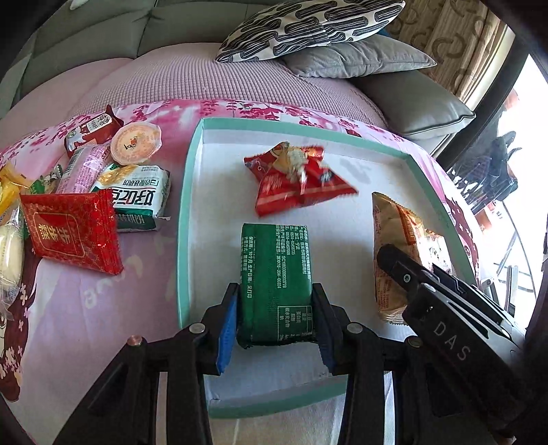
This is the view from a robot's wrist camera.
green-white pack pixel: (x=136, y=198)
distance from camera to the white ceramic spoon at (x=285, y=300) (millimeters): white ceramic spoon not visible
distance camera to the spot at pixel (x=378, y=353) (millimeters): 61
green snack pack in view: 1
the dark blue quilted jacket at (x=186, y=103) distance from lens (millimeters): not in frame
